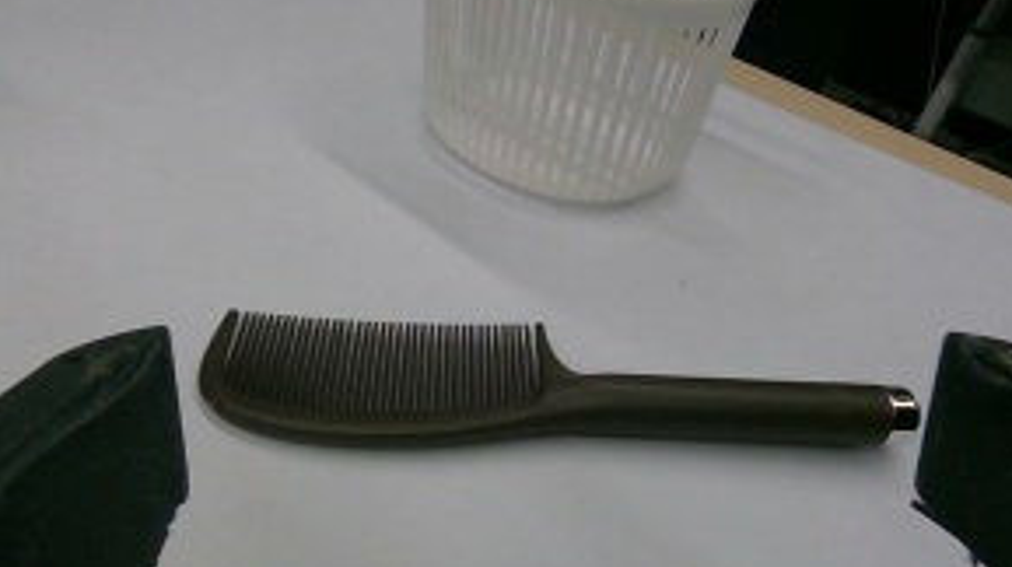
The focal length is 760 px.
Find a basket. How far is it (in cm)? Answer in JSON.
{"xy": [586, 5], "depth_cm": 26.1}
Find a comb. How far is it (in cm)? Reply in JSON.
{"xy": [334, 383], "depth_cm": 22.8}
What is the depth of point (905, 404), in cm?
22.7
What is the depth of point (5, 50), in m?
0.367
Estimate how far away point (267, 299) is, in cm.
25.7
